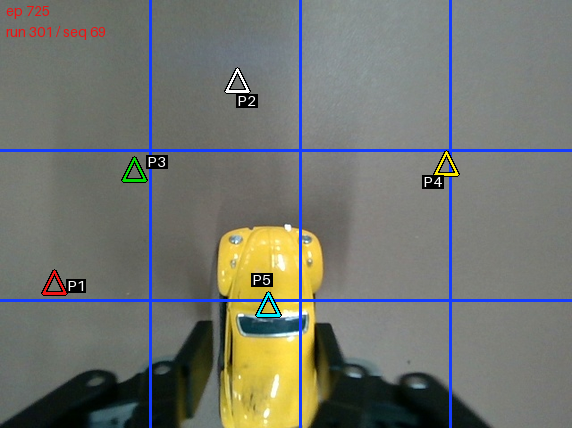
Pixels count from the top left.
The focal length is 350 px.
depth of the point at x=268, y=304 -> 13.1 cm.
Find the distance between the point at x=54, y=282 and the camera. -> 15.8 cm.
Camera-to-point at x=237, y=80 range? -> 15.9 cm.
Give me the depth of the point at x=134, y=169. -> 15.8 cm.
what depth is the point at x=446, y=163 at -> 17.2 cm.
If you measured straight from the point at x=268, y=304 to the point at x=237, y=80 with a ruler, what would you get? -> 10.2 cm.
